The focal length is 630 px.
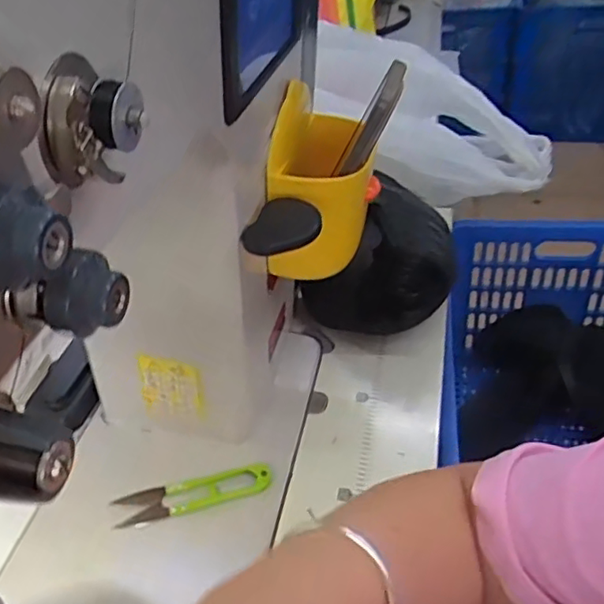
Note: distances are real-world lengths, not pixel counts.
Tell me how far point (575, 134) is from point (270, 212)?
192.1cm

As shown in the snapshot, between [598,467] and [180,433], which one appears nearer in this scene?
[598,467]

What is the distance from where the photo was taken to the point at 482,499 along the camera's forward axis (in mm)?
327

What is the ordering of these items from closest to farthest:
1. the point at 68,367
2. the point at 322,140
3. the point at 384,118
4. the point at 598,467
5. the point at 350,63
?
the point at 598,467, the point at 384,118, the point at 322,140, the point at 68,367, the point at 350,63

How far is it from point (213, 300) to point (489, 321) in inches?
32.58

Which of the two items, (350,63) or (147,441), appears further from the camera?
(350,63)

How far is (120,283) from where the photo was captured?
16.1 centimetres

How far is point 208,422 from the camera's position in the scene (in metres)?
0.514

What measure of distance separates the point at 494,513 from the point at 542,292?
84.1cm

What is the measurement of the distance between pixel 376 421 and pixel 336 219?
18.7cm

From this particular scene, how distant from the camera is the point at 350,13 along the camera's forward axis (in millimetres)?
1108

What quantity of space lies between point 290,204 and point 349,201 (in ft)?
0.178

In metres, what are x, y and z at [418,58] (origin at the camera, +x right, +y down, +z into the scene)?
(0.135, -0.283, 0.736)

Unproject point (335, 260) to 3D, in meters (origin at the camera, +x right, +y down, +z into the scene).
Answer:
(0.027, -0.033, 0.501)

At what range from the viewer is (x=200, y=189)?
14.73 inches

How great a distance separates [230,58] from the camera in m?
0.319

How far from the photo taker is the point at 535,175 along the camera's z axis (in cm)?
75.3

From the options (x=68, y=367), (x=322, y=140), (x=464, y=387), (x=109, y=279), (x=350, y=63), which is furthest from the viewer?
(x=464, y=387)

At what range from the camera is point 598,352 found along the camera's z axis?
3.391ft

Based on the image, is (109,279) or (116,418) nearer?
(109,279)

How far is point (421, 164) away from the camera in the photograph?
0.728m

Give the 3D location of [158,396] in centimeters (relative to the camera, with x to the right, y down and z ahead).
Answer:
(-11.4, 7.5, 50.1)

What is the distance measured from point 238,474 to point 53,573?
0.479 ft
